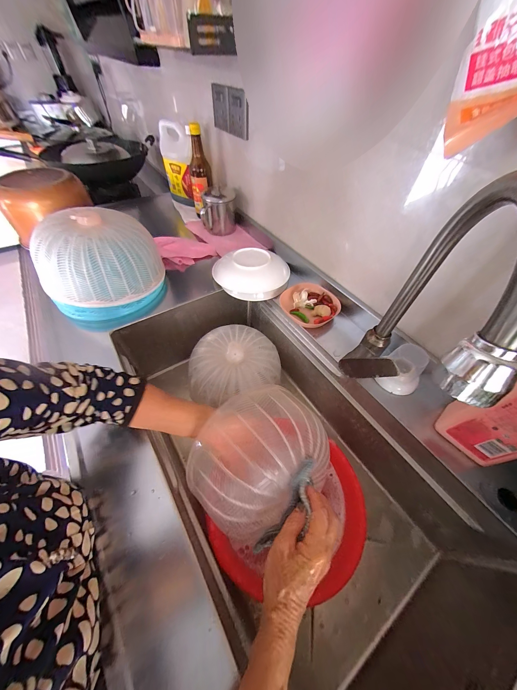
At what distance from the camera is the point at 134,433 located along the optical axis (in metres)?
0.412

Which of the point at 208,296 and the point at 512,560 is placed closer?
the point at 512,560

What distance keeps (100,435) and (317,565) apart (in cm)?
36.9

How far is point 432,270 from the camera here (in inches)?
11.30

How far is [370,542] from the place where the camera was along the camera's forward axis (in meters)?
0.461

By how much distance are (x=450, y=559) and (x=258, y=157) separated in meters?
1.053

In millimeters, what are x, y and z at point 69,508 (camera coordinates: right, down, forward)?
(-213, 184, 262)

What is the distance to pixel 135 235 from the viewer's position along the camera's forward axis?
19.08 inches

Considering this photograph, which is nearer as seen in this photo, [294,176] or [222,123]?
[222,123]

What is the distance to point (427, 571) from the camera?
42.6 centimetres

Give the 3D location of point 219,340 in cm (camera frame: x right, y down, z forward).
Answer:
(-9.2, -1.1, 54.9)

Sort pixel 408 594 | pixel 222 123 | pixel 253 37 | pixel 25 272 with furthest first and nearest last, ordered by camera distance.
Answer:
pixel 25 272 → pixel 222 123 → pixel 253 37 → pixel 408 594

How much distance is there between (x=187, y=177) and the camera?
2.574 ft

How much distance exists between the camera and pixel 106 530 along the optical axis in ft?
1.009

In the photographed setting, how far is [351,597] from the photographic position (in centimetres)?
41.7

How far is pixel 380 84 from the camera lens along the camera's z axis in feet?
2.040

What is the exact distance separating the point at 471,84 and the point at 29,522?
0.559m

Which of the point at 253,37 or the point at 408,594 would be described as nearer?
the point at 408,594

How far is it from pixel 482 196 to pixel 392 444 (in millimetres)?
399

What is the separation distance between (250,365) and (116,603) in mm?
393

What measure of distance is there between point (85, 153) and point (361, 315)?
4.344 ft

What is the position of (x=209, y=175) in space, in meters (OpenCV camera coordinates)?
(-0.161, -0.559, 0.767)

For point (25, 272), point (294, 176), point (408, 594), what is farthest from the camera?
point (25, 272)
